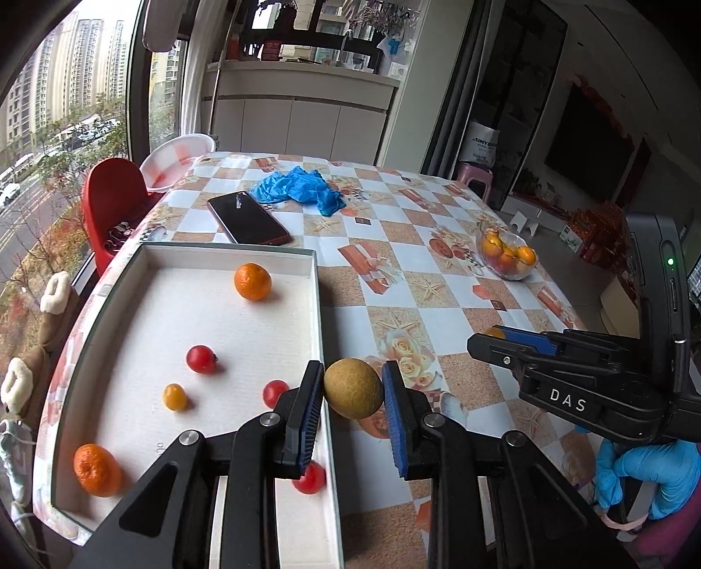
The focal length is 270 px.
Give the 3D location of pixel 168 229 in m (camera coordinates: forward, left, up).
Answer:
(0.312, 0.265, 0.101)

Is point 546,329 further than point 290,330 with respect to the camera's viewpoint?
Yes

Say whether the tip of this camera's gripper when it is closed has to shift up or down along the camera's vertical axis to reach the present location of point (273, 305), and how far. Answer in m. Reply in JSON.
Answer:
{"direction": "up", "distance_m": 0.029}

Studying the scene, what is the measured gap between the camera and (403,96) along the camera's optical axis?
1200mm

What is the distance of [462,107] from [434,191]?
1.175 m

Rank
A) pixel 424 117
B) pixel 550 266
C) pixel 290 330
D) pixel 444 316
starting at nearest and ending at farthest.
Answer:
pixel 290 330, pixel 444 316, pixel 424 117, pixel 550 266

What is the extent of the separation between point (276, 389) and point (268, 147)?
1.661 meters

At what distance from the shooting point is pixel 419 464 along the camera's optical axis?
0.065 m

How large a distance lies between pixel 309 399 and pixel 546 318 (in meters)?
0.427

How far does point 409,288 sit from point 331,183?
0.317 m

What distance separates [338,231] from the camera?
388mm

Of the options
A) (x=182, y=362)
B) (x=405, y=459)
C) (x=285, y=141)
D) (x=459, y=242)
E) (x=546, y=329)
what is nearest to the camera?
(x=405, y=459)

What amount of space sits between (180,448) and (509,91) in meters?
2.516

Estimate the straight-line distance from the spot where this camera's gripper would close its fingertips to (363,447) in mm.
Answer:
97

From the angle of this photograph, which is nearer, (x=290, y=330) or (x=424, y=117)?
(x=290, y=330)

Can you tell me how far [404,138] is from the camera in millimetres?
1402

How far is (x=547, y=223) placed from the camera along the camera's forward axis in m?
2.377

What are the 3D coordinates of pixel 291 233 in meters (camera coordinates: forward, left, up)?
(0.363, 0.087, 0.092)

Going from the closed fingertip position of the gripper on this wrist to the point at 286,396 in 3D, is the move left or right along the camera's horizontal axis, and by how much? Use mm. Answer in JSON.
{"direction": "left", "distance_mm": 25}

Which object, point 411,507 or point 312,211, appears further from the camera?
point 312,211

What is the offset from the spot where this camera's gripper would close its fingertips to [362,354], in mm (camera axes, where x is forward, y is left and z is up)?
(117, -9, -16)

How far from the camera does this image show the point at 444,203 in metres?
0.585

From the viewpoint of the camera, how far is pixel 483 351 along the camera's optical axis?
172 millimetres

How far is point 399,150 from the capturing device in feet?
4.793

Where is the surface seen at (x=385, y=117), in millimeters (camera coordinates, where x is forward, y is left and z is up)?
(1384, -195, 1125)

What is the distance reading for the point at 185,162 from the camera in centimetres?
102.4

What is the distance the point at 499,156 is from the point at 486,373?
2362 millimetres
